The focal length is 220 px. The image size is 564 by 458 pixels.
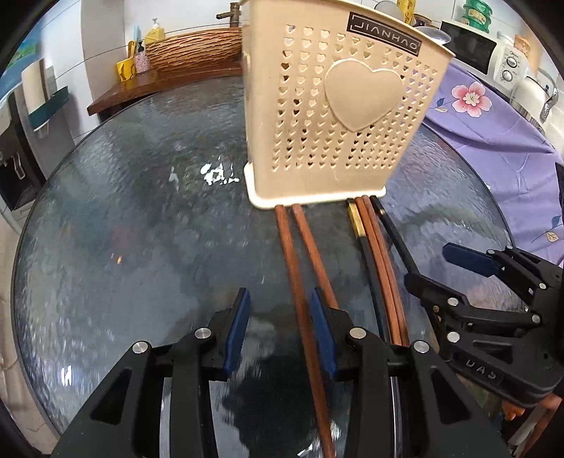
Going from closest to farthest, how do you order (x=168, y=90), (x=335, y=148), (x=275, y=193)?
1. (x=335, y=148)
2. (x=275, y=193)
3. (x=168, y=90)

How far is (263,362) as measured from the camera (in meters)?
0.108

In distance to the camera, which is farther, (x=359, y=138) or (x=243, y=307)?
(x=359, y=138)

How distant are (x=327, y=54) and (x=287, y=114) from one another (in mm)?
43

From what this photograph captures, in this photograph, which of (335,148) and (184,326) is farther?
(335,148)

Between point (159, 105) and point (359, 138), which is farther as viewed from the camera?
point (159, 105)

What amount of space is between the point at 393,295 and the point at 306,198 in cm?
10.1

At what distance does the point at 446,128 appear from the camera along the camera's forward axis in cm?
46.3

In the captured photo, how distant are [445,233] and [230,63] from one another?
757 millimetres

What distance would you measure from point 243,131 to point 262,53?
7.20 inches

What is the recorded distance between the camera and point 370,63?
0.083 meters

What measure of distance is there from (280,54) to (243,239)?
0.400 feet

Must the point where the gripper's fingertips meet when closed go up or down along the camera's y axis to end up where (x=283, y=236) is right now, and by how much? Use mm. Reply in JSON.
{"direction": "up", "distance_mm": 35}

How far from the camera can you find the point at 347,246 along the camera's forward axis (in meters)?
0.158

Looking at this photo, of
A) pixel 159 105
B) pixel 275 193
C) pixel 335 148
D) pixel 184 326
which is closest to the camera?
pixel 184 326

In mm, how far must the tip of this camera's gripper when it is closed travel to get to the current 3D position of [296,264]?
23

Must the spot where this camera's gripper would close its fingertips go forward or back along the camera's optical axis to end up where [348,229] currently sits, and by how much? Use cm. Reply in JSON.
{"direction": "forward", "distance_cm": 3.7}

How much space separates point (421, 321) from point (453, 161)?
1.122 feet

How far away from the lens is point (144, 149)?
21.9cm

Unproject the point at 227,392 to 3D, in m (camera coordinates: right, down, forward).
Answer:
(-0.030, 0.087, 0.095)

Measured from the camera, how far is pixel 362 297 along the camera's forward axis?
0.445 feet

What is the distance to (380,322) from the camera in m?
0.124

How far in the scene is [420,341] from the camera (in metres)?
0.061

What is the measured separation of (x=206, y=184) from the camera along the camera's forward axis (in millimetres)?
185

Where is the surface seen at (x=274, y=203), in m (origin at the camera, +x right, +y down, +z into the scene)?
(-0.005, -0.026, 0.169)

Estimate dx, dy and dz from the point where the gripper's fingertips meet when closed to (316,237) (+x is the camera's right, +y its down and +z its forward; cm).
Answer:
(2.6, -3.4, 3.0)

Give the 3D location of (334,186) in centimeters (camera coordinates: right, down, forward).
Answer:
(4.4, -4.2, 17.1)
